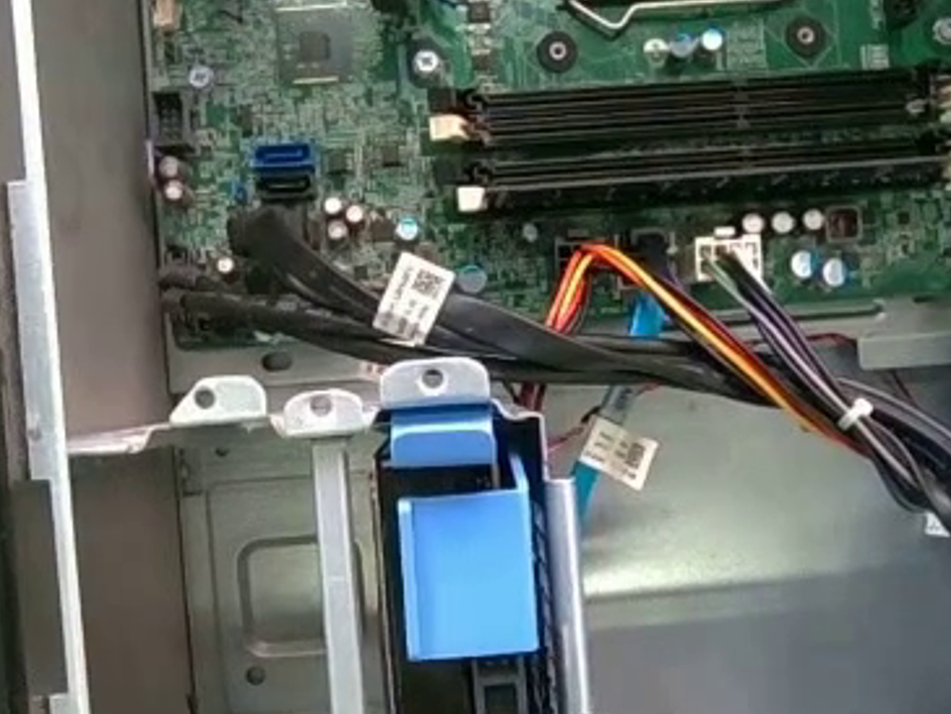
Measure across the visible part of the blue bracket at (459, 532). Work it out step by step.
Real span ≈ 2.1 cm
Opposite edges: (400, 538), (532, 526)
Span in the image = √((532 - 400)² + (538 - 526)²) = 133 px
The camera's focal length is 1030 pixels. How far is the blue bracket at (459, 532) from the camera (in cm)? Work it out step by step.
Depth = focal length × real span / span in the image = 1030 × 2.1 / 133 = 16.3 cm
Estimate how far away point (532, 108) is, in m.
0.296
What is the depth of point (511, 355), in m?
0.240
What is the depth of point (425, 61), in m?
0.299
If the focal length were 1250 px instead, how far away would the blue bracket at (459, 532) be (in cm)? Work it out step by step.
Depth = focal length × real span / span in the image = 1250 × 2.1 / 133 = 19.7 cm
